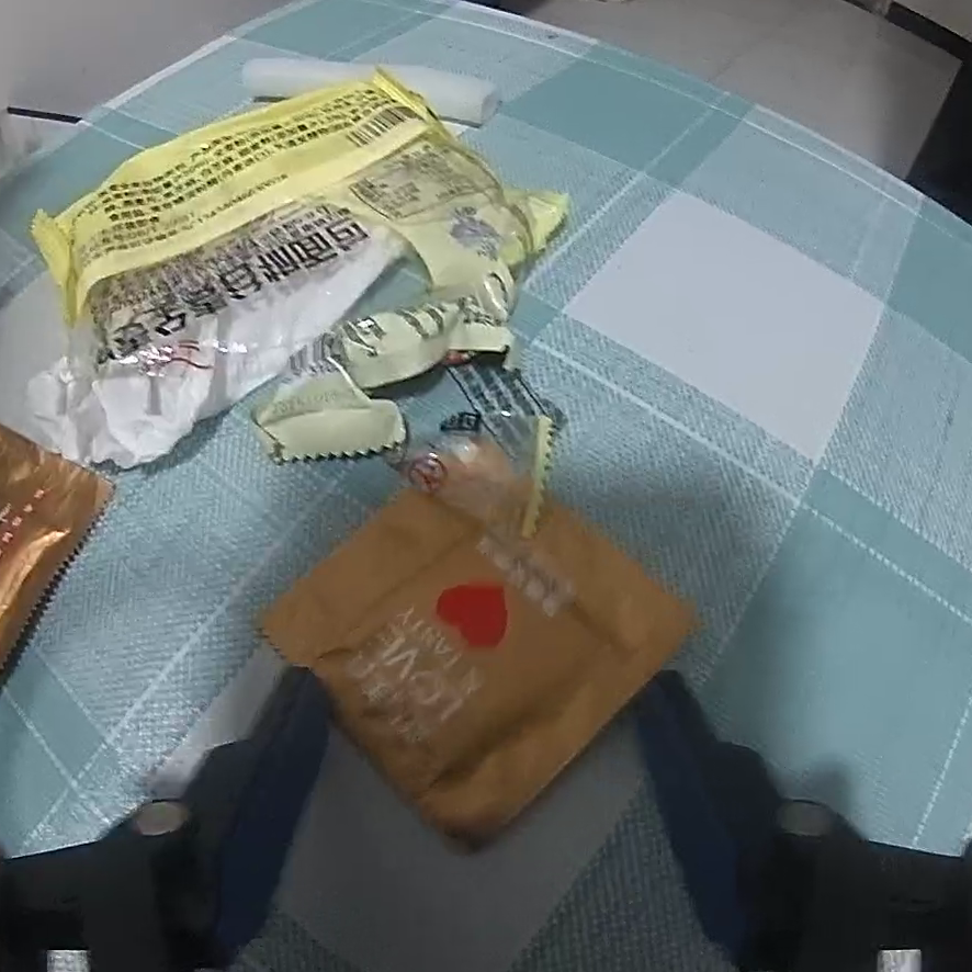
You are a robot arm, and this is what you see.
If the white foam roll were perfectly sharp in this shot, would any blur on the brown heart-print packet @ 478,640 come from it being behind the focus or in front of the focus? in front of the focus
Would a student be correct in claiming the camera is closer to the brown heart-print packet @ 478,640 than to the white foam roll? yes
